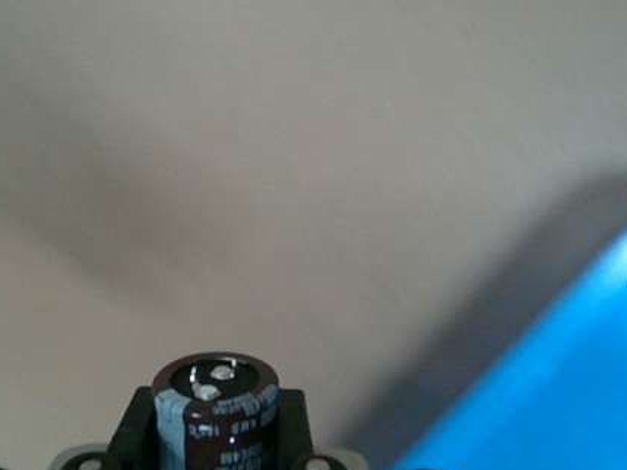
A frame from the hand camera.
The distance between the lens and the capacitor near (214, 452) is 12.7 cm.
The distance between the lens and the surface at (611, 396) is 26.2 cm.
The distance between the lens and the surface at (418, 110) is 23.2 cm.
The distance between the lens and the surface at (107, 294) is 25.3 cm.
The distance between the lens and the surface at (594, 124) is 23.4 cm.
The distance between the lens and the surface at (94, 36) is 22.3 cm.
